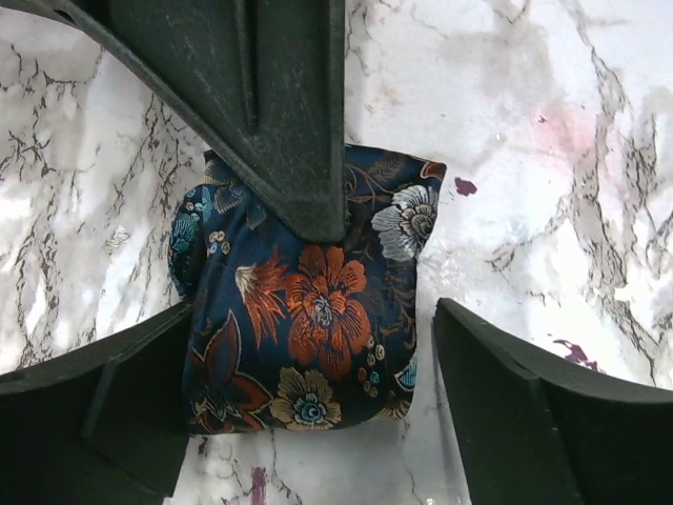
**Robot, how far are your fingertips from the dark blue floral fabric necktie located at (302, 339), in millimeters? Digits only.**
46

